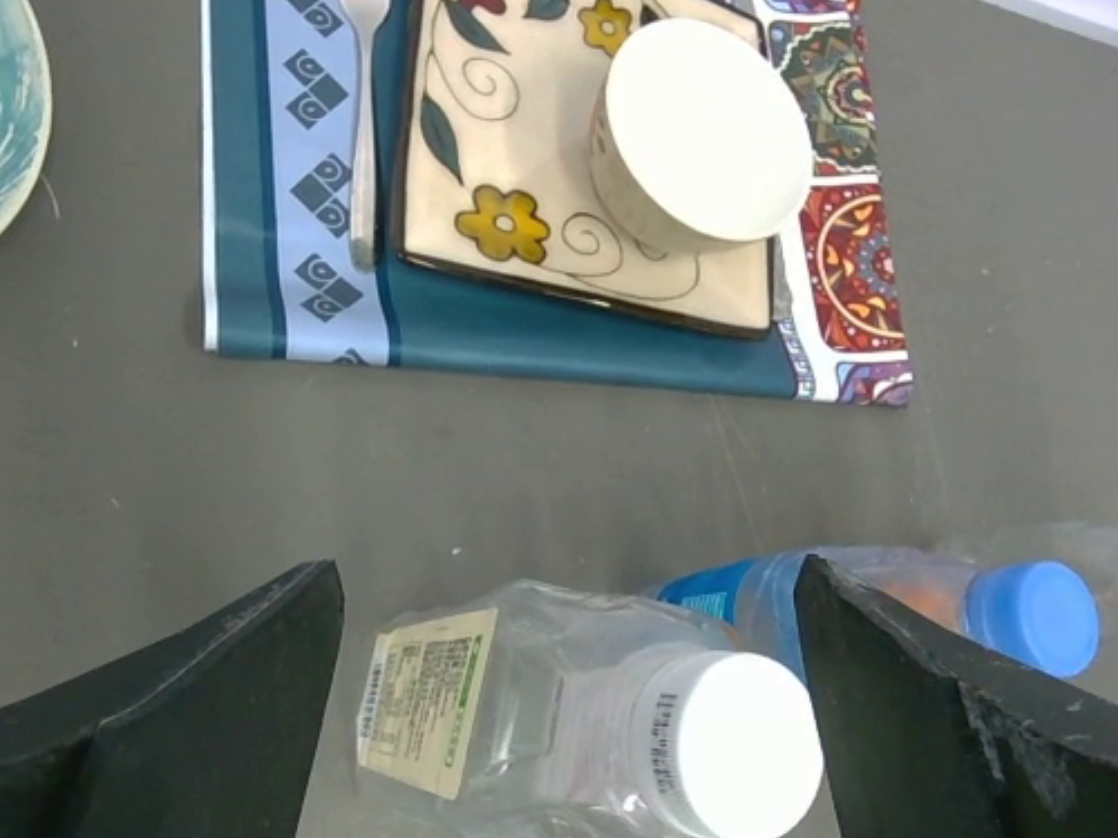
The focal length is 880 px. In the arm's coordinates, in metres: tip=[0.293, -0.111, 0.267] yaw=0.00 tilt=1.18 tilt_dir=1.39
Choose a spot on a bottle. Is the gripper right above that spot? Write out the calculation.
Bottle: at (589, 736)
Where the gripper would land: (328, 662)
Offset right in the image ≈ 0.028 m
Offset up in the image ≈ -0.027 m
Image right, in the arm's axes = (cos(yaw), sin(yaw)) = (cos(0.00), sin(0.00)) = (1.000, 0.000)
Image up, in the arm's axes = (-sin(yaw), cos(yaw)) = (0.000, 1.000)
Move = offset right × image right + offset up × image up = 0.028 × (1.000, 0.000) + (-0.027) × (0.000, 1.000) = (0.028, -0.027) m
Target = tip + move = (0.293, -0.111) + (0.028, -0.027) = (0.321, -0.138) m
Length of the move = √(0.028² + (-0.027)²) = 0.039 m
Lined up (within 0.02 m)? 0.039 ≥ 0.02, so no
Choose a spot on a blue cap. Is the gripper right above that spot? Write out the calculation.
Blue cap: at (1031, 613)
Where the gripper would land: (328, 662)
Offset right in the image ≈ 0.152 m
Offset up in the image ≈ 0.005 m
Image right, in the arm's axes = (cos(yaw), sin(yaw)) = (cos(0.00), sin(0.00)) = (1.000, 0.000)
Image up, in the arm's axes = (-sin(yaw), cos(yaw)) = (0.000, 1.000)
Move = offset right × image right + offset up × image up = 0.152 × (1.000, 0.000) + 0.005 × (0.000, 1.000) = (0.152, 0.005) m
Target = tip + move = (0.293, -0.111) + (0.152, 0.005) = (0.445, -0.106) m
Length of the move = √(0.152² + 0.005²) = 0.152 m
Lined up (within 0.02 m)? 0.152 ≥ 0.02, so no
